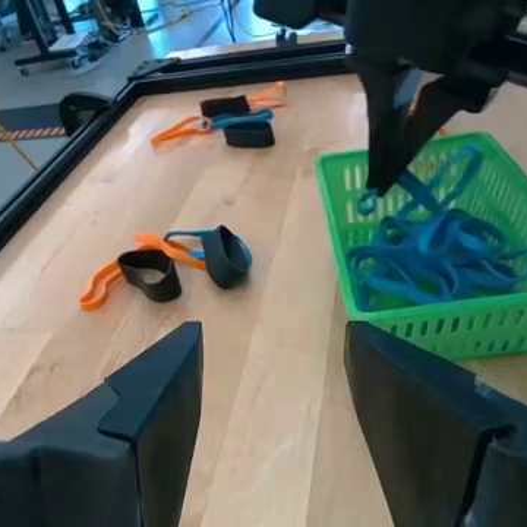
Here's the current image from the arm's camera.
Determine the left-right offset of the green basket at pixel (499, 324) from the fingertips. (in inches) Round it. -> 4 to the right
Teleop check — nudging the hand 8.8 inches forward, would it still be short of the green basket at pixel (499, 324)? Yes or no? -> No
